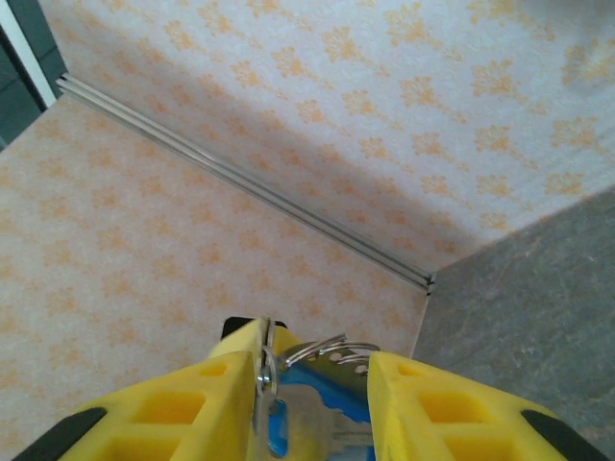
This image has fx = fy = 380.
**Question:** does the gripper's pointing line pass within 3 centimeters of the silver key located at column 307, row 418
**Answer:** no

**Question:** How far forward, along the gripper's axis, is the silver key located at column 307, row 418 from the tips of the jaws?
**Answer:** 1.9 centimeters

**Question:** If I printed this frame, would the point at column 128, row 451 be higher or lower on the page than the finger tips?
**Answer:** lower

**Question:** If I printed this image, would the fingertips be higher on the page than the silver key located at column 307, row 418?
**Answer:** yes

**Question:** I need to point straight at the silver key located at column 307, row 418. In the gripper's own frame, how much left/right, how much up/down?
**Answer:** left: 0.2 centimeters, then down: 4.4 centimeters

